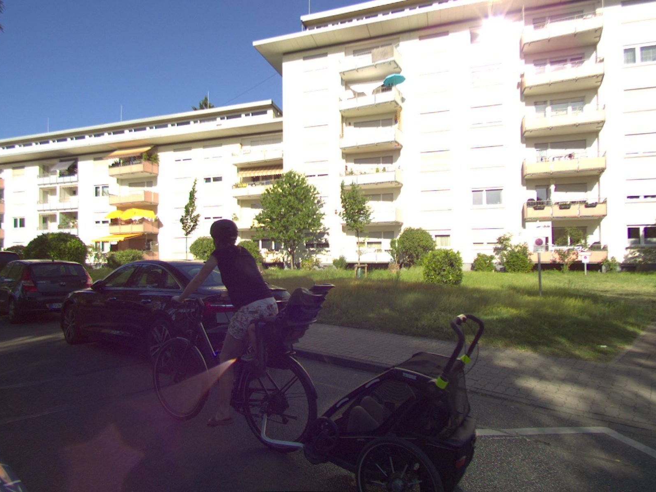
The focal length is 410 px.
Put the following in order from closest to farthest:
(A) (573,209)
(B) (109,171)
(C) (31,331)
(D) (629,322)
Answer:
(D) (629,322)
(C) (31,331)
(A) (573,209)
(B) (109,171)

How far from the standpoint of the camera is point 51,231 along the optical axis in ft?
145

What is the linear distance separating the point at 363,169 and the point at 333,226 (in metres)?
4.84

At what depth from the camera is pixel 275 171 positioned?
35.4 m

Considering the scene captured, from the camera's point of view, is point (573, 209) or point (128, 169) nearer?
point (573, 209)

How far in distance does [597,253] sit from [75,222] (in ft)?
155

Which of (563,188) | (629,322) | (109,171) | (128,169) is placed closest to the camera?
(629,322)

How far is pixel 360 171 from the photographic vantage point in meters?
31.7

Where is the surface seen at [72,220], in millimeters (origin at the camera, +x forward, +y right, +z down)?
(43343, -28123, -2682)

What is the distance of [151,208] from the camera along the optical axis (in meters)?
37.7

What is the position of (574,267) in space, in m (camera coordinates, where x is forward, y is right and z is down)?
(25.39, 14.64, 1.25)

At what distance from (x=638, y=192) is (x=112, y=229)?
138ft

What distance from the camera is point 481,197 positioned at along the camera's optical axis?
3234 cm

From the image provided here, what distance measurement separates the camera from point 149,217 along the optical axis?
3927 cm

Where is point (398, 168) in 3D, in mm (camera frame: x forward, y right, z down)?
(30801, 5196, -5631)

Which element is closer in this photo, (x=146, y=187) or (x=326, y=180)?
(x=326, y=180)

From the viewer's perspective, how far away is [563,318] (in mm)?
8227

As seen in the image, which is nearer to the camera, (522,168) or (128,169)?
(522,168)

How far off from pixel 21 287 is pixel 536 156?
29455 mm

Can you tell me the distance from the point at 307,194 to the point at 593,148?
1884cm

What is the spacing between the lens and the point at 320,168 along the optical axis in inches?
1269

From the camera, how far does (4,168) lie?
4378 centimetres

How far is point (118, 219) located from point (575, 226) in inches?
1481
